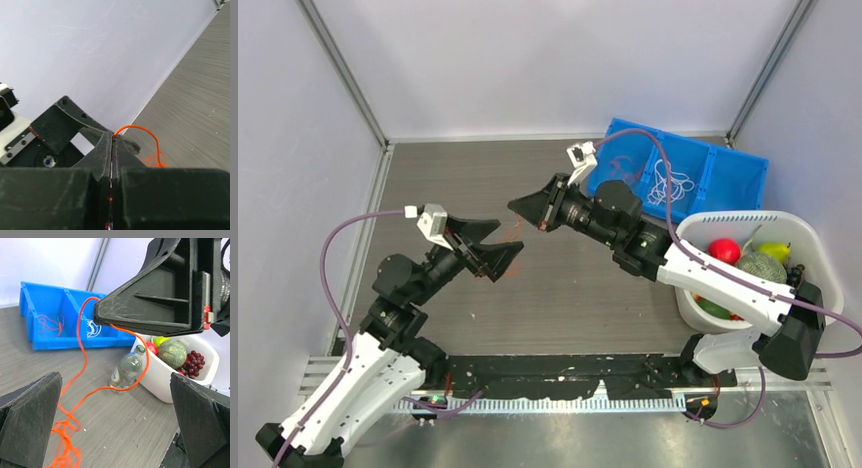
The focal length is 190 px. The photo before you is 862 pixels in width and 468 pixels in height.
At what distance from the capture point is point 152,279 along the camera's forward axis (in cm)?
15.5

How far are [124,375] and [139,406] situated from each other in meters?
0.121

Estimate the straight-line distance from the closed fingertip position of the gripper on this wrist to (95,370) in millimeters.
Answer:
467

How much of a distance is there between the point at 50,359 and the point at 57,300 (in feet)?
0.857

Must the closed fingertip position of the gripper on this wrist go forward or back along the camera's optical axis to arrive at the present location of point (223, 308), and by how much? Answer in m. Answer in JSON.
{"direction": "forward", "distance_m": 0.039}

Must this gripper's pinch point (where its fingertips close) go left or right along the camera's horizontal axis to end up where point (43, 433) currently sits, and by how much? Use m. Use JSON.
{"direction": "left", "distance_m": 0.044}

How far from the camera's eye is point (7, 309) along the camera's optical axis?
0.662 metres

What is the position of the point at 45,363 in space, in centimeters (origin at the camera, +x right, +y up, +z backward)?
(-20.2, -3.0, -55.4)

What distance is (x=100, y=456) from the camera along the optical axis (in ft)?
1.366

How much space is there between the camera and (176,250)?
0.161 meters

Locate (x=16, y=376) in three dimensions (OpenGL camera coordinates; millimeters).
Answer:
(-251, -61, -483)

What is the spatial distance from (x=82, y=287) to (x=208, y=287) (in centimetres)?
91.3

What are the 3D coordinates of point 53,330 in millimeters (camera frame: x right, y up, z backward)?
(-218, 81, -673)

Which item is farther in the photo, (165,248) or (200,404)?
(165,248)

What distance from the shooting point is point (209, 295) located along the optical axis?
0.155 metres

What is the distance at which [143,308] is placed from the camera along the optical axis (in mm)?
150

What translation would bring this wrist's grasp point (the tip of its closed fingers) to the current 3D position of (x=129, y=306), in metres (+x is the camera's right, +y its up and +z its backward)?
(0.011, 0.055, 0.005)

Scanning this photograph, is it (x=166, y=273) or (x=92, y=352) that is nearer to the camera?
(x=166, y=273)

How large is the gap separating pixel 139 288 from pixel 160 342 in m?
0.660

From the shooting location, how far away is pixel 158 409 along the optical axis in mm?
591

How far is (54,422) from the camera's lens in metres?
0.435

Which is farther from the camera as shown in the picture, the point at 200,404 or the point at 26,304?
the point at 26,304

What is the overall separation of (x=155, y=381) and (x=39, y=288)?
0.503 m

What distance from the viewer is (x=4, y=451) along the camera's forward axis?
75 millimetres

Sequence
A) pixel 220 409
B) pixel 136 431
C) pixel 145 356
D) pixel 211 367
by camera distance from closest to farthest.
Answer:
1. pixel 220 409
2. pixel 136 431
3. pixel 145 356
4. pixel 211 367

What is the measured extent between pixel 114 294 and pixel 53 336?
0.552 metres

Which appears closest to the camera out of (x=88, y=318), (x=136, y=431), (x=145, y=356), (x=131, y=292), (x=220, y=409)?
(x=220, y=409)
